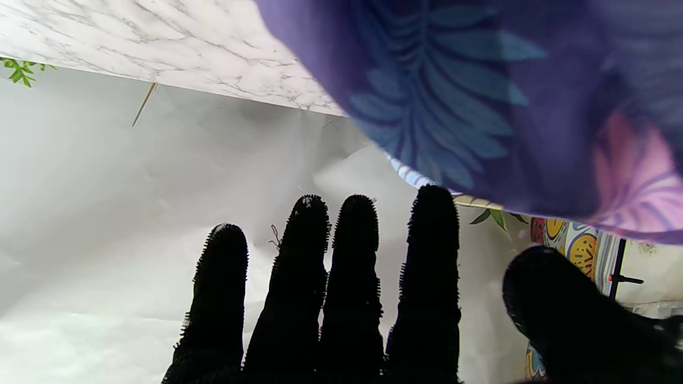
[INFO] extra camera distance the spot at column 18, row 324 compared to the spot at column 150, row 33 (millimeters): 204
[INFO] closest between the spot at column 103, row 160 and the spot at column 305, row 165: spot at column 103, row 160
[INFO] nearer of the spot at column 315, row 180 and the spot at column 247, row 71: spot at column 247, row 71
